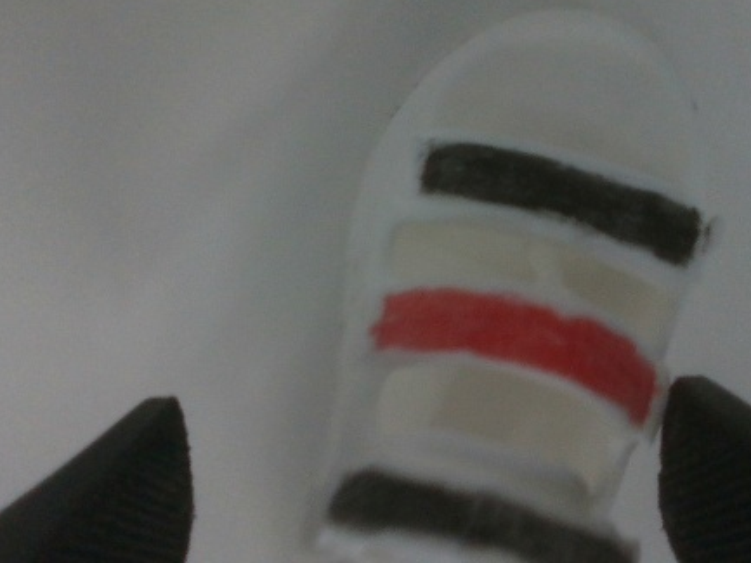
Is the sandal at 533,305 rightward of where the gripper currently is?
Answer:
Yes
